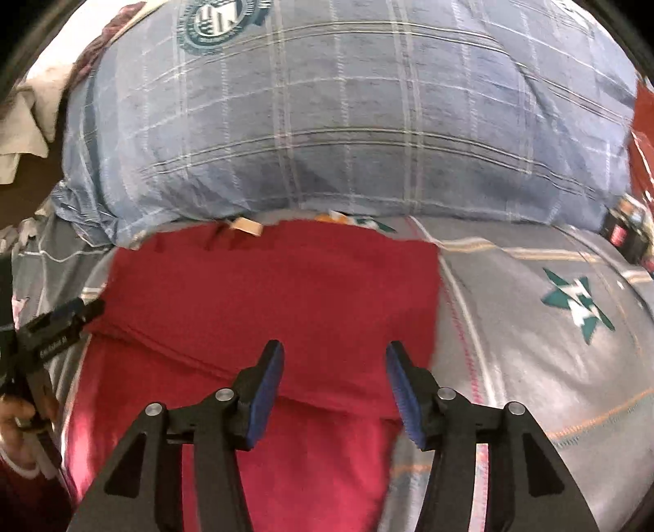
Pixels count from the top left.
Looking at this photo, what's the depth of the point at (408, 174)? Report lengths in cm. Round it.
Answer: 27 centimetres
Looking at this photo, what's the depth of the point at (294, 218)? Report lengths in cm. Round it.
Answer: 31 centimetres
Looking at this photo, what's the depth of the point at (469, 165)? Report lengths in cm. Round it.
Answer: 25 centimetres
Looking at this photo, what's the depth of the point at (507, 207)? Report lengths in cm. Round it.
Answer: 27 centimetres
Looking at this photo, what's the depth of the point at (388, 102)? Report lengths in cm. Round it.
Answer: 23 centimetres
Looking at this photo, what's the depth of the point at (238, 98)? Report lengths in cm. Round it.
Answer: 25 centimetres
